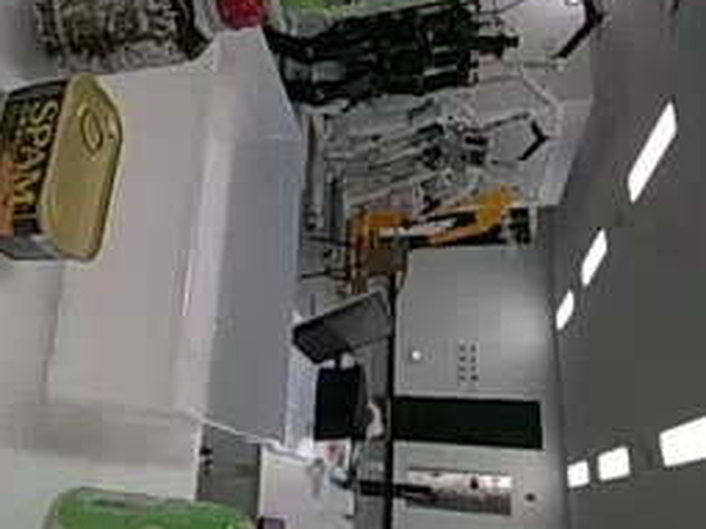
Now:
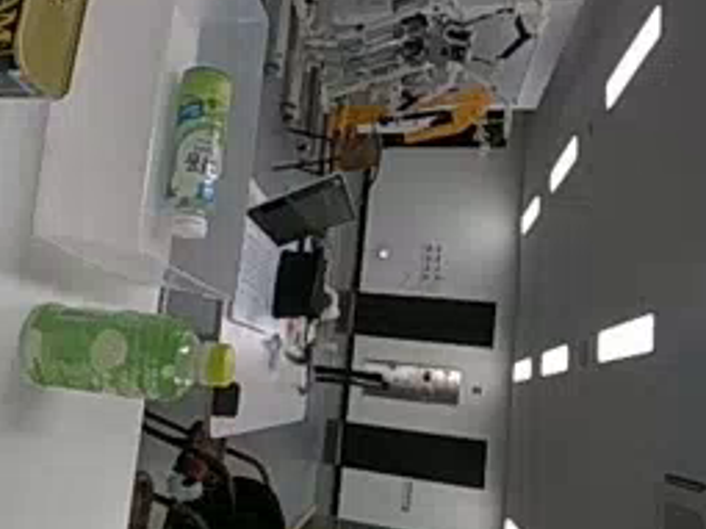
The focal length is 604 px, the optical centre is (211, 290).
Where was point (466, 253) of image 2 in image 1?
[502, 351]
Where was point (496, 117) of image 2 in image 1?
[521, 216]
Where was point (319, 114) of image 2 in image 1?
[342, 221]
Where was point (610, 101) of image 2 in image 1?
[634, 194]
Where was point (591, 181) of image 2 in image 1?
[624, 273]
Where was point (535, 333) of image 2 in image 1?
[587, 433]
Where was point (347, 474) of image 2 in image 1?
out of view
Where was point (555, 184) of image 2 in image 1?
[587, 278]
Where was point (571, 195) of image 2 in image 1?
[604, 290]
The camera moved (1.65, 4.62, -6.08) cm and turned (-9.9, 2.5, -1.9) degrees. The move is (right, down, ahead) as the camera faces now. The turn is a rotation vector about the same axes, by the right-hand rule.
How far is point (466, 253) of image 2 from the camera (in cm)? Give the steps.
In image 1: (502, 351)
Lens distortion: small
Without the rotation = (502, 351) rotated by (9.9, -2.5, 1.9) degrees = (469, 255)
Parallax in x = 469 − 466 = 3 px, too small to triangulate
Depth ≈ 750.2 cm
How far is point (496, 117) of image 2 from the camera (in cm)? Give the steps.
In image 1: (521, 216)
Lens distortion: small
Without the rotation = (521, 216) rotated by (9.9, -2.5, 1.9) degrees = (503, 120)
Parallax in x = 503 − 496 = 7 px, too small to triangulate
Depth ≈ 582.4 cm
